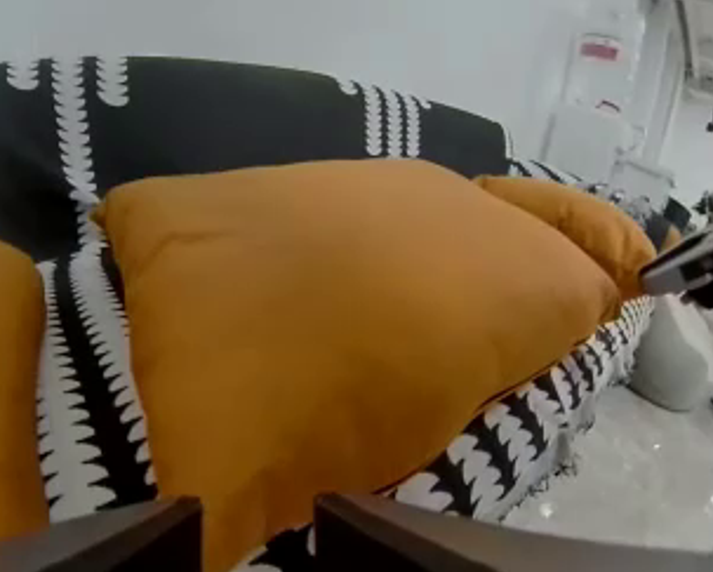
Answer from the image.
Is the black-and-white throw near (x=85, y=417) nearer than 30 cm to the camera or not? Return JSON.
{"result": true}

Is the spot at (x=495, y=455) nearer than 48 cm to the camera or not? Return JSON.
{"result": true}

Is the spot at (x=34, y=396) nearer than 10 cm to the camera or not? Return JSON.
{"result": false}

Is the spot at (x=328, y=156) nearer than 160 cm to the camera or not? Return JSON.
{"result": true}

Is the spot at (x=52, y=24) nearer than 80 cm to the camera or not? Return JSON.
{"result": true}

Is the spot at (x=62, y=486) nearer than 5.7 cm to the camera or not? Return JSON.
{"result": false}

